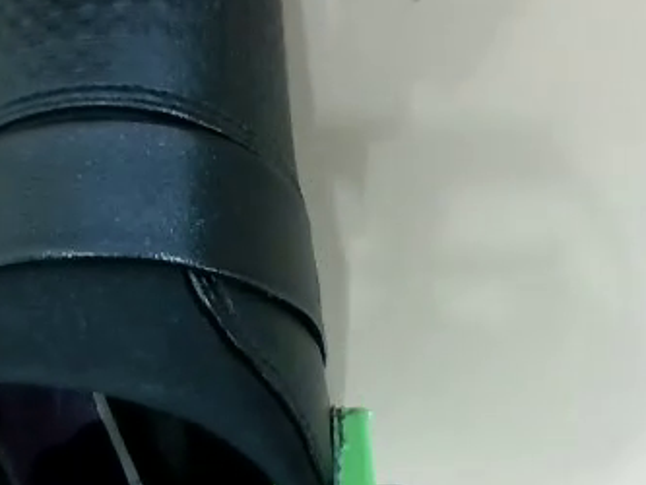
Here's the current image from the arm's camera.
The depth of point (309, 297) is 12 cm.
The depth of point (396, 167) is 19 cm.
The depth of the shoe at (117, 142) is 10 cm.
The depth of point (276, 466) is 11 cm.
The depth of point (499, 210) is 19 cm.
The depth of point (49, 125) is 10 cm.
